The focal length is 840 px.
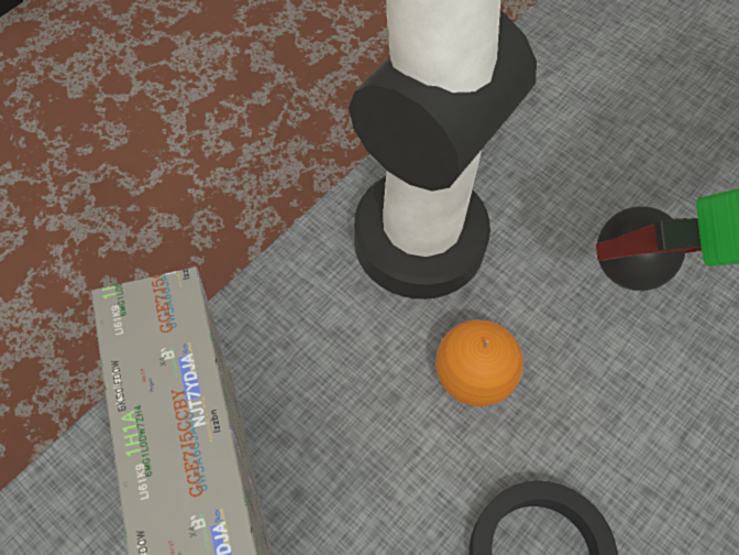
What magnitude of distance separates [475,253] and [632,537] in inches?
9.78

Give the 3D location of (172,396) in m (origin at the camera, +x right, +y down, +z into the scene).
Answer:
(-0.104, 0.063, 0.439)

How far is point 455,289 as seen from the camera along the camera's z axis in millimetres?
712

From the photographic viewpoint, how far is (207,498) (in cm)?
41.5

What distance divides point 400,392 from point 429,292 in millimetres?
87

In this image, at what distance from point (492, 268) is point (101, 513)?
373 mm

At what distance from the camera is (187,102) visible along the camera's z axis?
2.001m

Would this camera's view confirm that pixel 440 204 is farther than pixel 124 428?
Yes

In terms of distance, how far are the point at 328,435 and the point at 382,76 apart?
284 mm

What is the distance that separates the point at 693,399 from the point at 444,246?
9.22 inches

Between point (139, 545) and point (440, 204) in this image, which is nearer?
point (139, 545)

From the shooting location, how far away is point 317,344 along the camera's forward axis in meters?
0.694

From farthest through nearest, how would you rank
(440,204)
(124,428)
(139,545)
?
(440,204), (124,428), (139,545)

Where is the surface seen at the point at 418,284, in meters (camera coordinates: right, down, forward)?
(0.040, 0.006, 0.688)

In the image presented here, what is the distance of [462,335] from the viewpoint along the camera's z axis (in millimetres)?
639

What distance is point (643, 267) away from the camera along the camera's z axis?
543mm

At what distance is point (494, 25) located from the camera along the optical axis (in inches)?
19.59

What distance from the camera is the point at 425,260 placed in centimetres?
69.4

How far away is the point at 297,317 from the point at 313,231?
85 millimetres

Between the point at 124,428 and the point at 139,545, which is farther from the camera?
the point at 124,428

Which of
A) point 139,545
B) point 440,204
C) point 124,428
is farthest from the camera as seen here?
point 440,204

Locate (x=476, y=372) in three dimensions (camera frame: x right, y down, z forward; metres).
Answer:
(0.079, 0.071, 0.625)

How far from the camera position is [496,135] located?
0.799 m
